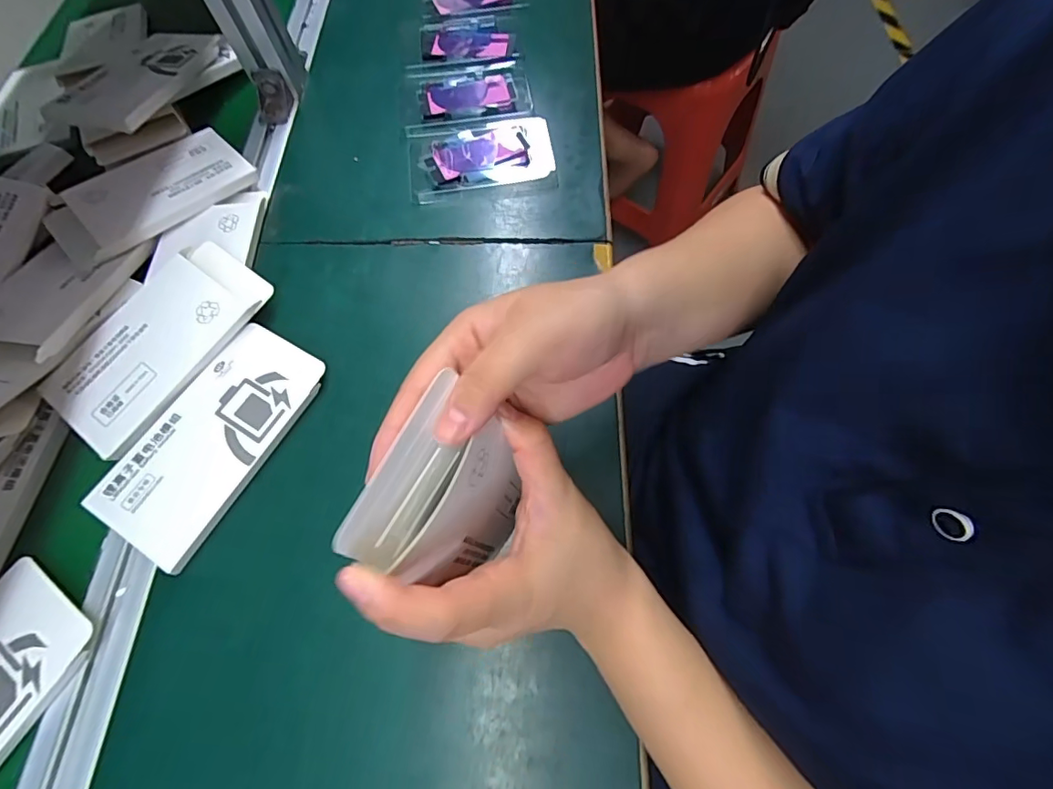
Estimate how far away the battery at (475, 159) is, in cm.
46.0
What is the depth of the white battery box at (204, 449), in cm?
35.3
